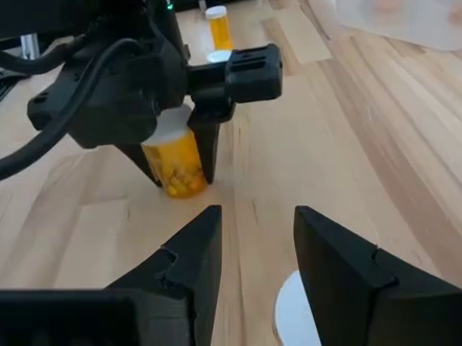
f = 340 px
Compute the lateral displacement of the medicine bottle at column 176, row 163 from the center of the fingertips.
1) right: 2.0 inches
2) left: 2.0 inches
2)
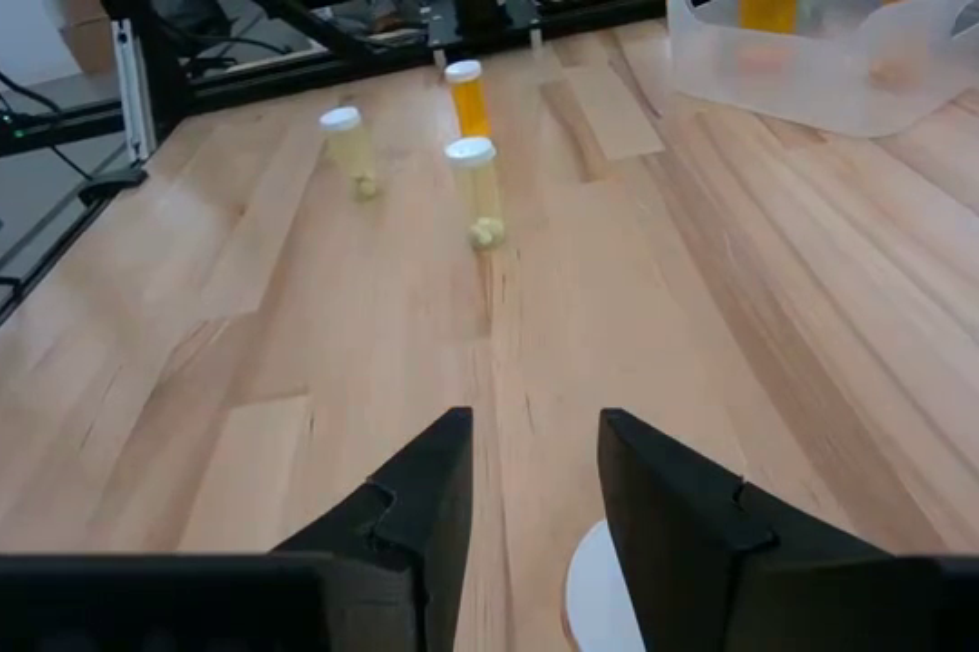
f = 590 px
Compute the lateral displacement of the white cap at column 602, row 589 from the center of the fingertips.
1) left: 1.0 inches
2) right: 1.0 inches
2)
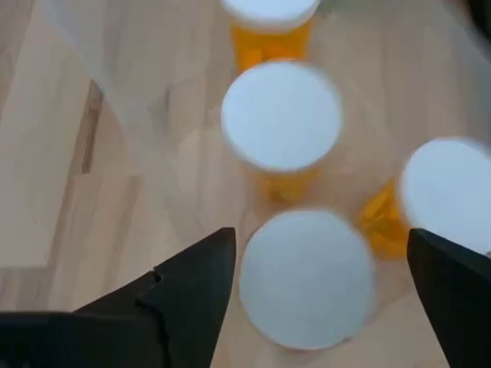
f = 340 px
Compute the lateral displacement of the cap at column 458, row 191 from the center of the fingertips.
1) left: 1.9 inches
2) right: 1.9 inches
2)
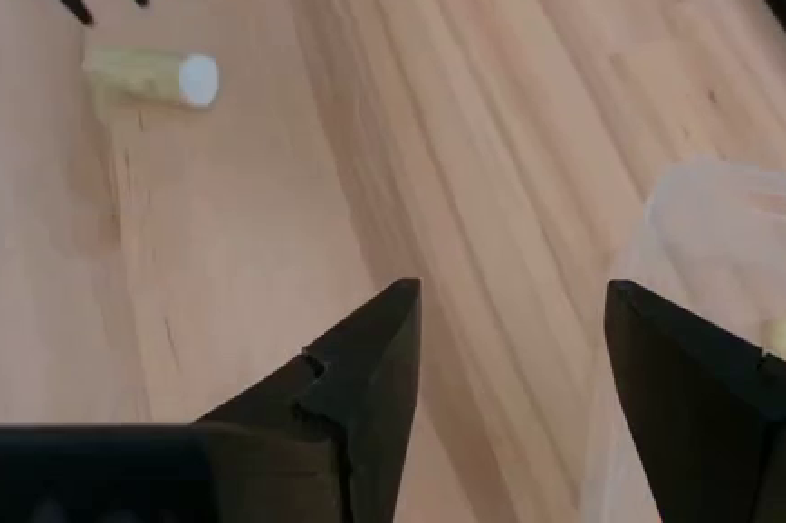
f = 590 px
Compute the lateral displacement of the pale bottle at column 153, row 76 from the center of the fingertips.
1) left: 7.2 inches
2) right: 7.2 inches
1)
